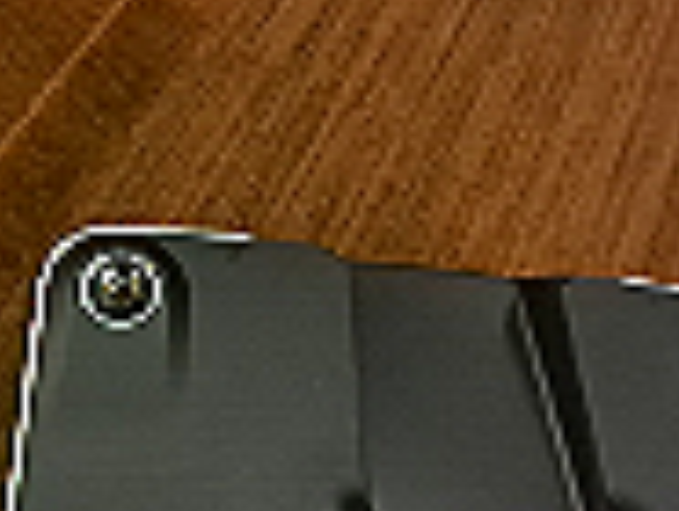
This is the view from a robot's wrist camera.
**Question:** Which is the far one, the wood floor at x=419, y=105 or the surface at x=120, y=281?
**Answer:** the wood floor at x=419, y=105

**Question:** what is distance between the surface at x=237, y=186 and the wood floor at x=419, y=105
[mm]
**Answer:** 309 millimetres

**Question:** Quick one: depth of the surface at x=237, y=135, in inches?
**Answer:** 34.2 inches

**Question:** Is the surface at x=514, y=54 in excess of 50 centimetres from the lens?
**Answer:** yes

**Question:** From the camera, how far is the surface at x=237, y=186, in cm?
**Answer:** 83.5 centimetres

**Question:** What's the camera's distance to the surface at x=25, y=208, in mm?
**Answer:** 740 millimetres

